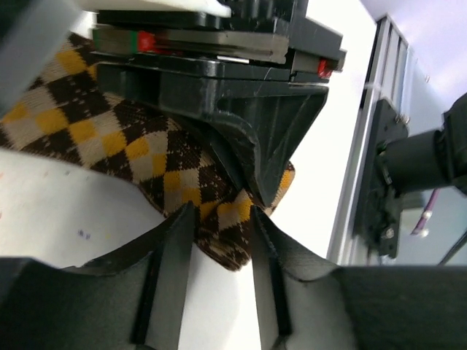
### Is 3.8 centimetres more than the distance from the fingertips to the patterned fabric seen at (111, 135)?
no

